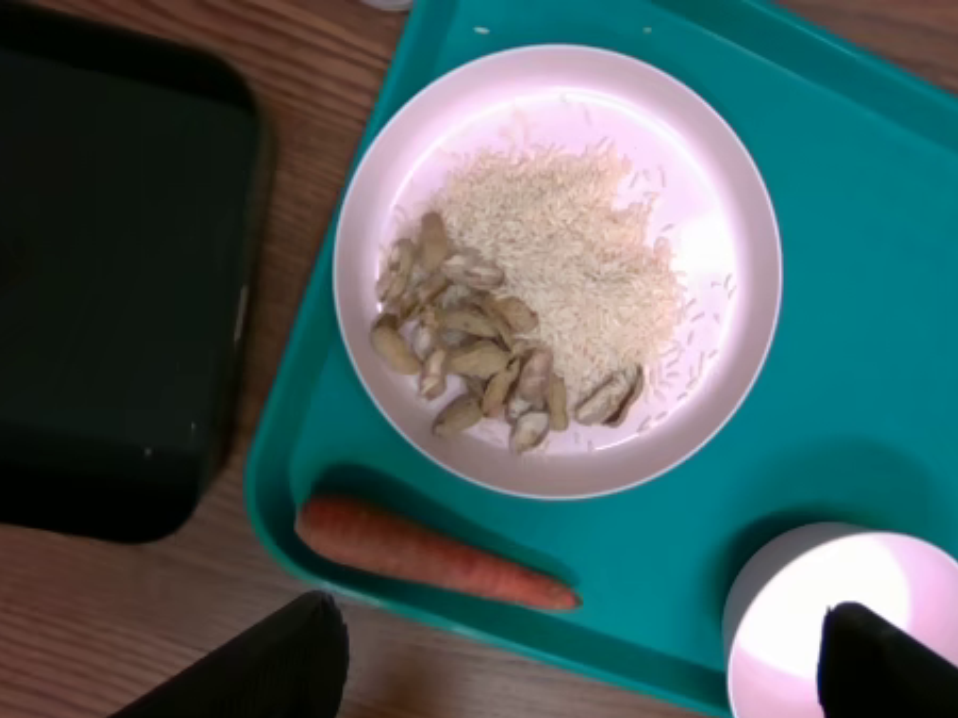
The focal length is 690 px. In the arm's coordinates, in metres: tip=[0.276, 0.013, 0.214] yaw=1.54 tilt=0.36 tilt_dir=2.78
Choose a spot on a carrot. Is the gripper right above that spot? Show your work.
Carrot: pixel (354, 533)
Spot straight below the gripper: (524, 406)
Error right in the picture ~ -0.070 m
Error up in the picture ~ -0.051 m
Picture right, in the arm's axes = (cos(yaw), sin(yaw)) = (cos(1.54), sin(1.54)) = (0.031, 1.000)
Picture up, in the arm's axes = (-sin(yaw), cos(yaw)) = (-1.000, 0.031)
Move = error right * picture right + error up * picture up = -0.070 * (0.031, 1.000) + (-0.051) * (-1.000, 0.031) = (0.049, -0.072) m
Goal = tip + move = (0.276, 0.013) + (0.049, -0.072) = (0.325, -0.059) m
Distance to move = sqrt(0.049**2 + (-0.072)**2) = 0.087 m
Lined up (within 0.02 m)? 0.087 >= 0.02, so no
